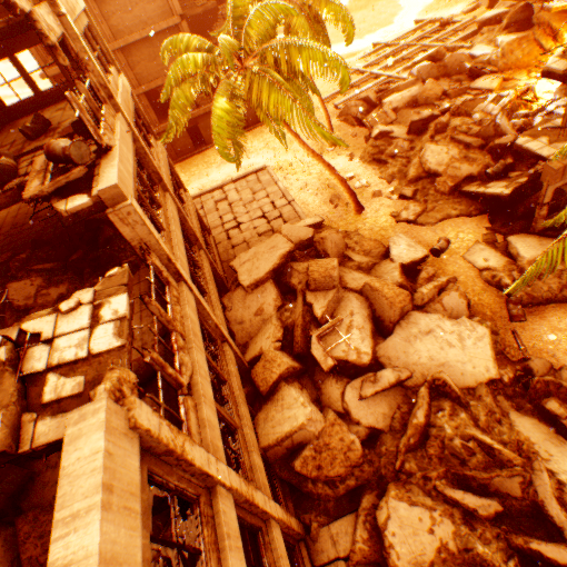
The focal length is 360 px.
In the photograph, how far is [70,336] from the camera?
211 inches

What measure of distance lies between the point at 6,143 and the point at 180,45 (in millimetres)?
7735

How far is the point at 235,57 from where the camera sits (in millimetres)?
13820

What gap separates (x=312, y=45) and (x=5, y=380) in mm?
14580

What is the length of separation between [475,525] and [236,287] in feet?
36.7

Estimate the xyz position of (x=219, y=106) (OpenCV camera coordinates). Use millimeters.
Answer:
(-2519, -6998, 13521)

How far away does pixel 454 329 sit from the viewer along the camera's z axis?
42.7 ft

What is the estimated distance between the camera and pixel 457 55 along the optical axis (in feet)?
79.0

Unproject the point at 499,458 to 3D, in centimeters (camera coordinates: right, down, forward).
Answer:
(570, 458, 983)

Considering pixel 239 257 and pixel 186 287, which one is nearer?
pixel 186 287

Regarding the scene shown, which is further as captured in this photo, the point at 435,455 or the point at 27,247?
the point at 27,247

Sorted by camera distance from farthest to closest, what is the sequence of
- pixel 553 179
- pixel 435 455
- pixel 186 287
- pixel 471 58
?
pixel 471 58
pixel 553 179
pixel 435 455
pixel 186 287

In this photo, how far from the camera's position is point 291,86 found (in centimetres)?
1434

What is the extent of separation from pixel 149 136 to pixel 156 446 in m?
14.7

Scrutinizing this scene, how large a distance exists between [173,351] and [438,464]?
26.3 feet

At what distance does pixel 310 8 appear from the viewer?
1926 centimetres

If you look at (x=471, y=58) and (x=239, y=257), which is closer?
(x=239, y=257)

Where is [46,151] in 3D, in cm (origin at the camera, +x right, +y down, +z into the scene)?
(-531, -296, 767)

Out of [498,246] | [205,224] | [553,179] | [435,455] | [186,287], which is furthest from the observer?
[205,224]

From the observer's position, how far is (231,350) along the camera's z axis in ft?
38.7

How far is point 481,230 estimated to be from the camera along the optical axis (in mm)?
16259

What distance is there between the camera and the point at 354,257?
15.9 meters

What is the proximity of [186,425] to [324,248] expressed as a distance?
10.5 meters
